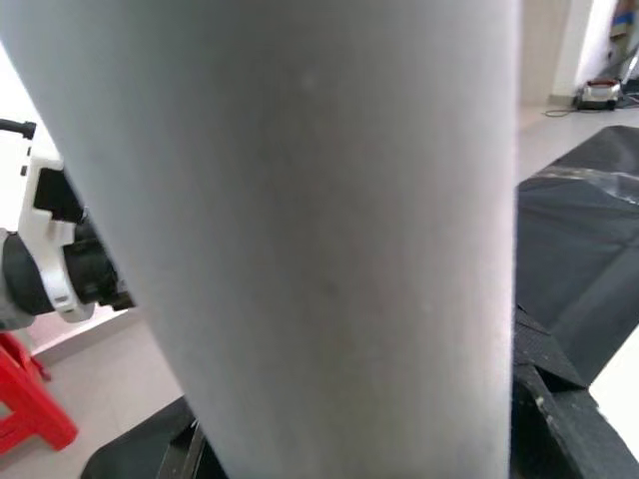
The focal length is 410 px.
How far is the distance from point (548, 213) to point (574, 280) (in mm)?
124

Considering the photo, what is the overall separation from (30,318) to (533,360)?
0.240 meters

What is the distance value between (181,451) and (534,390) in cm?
5.8

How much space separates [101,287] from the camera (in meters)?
0.210

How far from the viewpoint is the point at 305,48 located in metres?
0.042

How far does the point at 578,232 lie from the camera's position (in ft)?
1.390

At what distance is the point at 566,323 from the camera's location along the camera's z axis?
1.047 ft

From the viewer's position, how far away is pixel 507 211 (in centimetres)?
5.5

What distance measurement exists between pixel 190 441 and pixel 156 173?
0.046 meters

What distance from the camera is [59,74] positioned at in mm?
45

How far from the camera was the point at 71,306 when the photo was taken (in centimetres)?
20.2

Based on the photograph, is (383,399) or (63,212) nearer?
(383,399)

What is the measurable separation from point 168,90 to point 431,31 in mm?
29

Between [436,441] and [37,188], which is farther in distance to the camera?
[37,188]

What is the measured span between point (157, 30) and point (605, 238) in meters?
0.479

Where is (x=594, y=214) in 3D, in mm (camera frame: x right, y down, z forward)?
(305, -25, 449)

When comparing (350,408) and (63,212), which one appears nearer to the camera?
(350,408)

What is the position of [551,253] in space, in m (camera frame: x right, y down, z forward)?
(0.227, 0.017, 0.394)

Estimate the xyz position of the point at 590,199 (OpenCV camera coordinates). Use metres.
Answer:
(0.320, -0.044, 0.477)

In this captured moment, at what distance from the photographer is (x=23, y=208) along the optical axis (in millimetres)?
187

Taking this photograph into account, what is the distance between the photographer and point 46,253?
197mm
